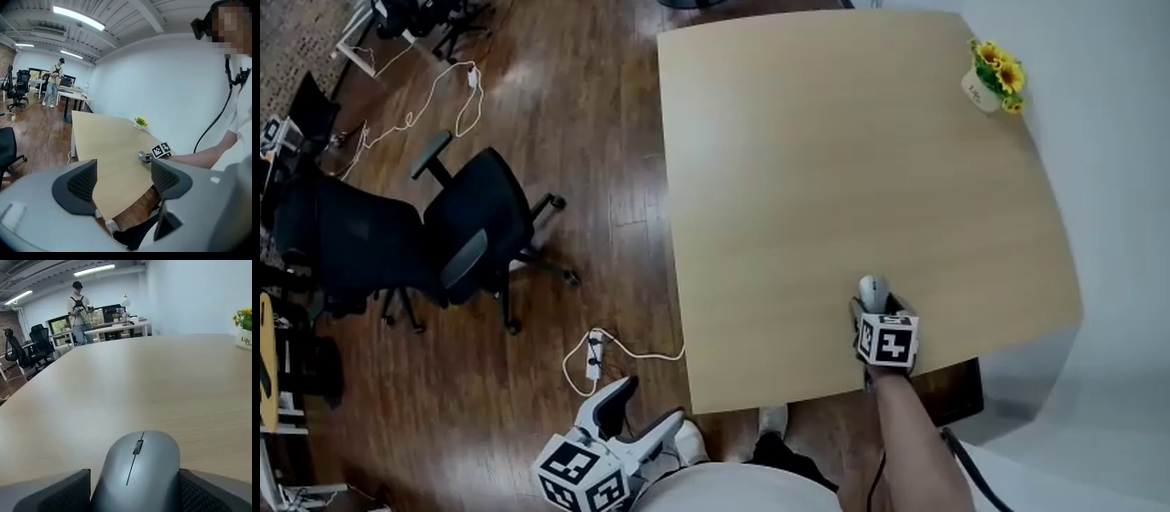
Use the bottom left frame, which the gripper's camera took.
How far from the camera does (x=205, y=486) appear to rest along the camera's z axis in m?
0.054

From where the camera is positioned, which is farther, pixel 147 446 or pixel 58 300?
pixel 58 300

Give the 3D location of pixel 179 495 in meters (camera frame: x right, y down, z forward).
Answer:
(0.036, 0.075, 0.072)

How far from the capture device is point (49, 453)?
166 millimetres

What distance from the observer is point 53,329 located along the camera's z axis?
5633 millimetres

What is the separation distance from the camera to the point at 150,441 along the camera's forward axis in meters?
0.094

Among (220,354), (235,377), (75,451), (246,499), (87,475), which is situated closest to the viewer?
(246,499)

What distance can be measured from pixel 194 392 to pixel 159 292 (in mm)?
3230

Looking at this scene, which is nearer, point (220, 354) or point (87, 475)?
point (87, 475)

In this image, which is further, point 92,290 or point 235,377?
point 92,290

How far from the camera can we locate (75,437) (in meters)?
0.187

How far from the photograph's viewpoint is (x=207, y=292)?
3.119 feet

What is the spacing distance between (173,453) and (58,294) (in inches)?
268.57

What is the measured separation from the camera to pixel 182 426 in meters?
0.172

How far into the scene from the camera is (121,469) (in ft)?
0.267

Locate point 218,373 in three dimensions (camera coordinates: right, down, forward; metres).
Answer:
(0.221, -0.036, 0.293)

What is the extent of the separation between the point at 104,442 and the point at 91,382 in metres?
0.203

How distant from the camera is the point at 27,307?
5.045 m

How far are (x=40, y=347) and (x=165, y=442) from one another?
12.868 feet

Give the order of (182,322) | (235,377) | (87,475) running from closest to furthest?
(87,475)
(235,377)
(182,322)

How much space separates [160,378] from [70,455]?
23.6 centimetres

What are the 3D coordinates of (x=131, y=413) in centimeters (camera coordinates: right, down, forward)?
(0.8, 4.3, 21.5)

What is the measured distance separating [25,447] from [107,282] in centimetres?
646.0
